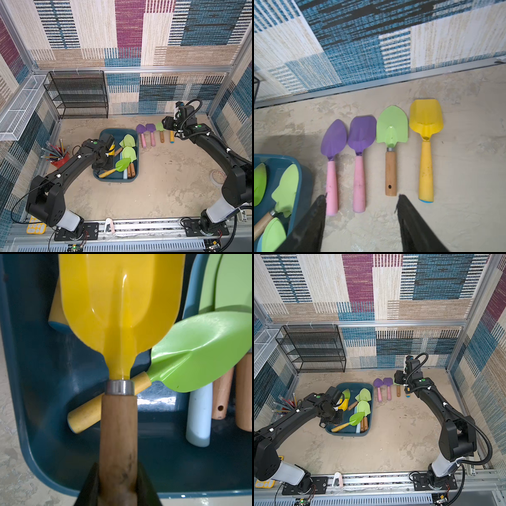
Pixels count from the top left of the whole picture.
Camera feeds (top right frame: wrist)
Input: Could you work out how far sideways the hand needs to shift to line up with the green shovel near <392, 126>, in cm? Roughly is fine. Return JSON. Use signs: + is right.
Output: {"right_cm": 7}
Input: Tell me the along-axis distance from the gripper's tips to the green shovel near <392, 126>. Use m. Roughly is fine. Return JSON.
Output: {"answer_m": 0.23}
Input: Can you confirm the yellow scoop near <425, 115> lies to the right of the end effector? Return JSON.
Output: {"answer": true}
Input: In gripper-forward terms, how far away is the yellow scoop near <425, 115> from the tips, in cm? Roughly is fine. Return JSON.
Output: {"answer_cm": 21}
